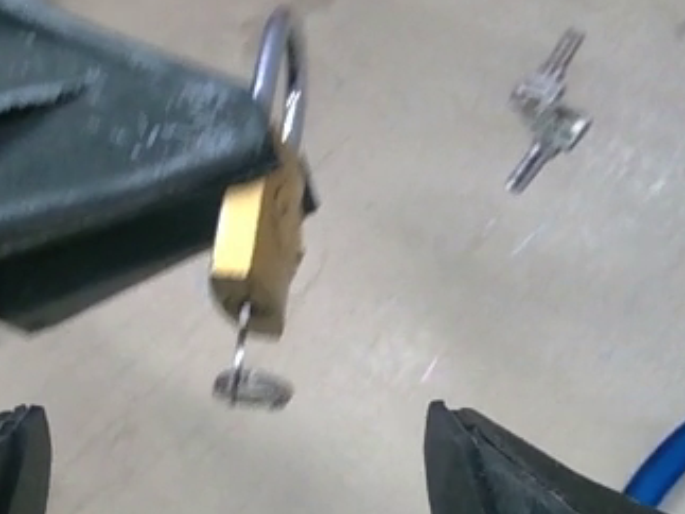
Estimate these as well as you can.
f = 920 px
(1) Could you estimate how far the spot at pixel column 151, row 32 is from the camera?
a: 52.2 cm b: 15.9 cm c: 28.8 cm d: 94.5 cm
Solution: a
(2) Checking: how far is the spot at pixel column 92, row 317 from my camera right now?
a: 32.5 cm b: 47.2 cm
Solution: b
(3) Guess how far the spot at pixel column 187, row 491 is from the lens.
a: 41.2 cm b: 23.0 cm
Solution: a
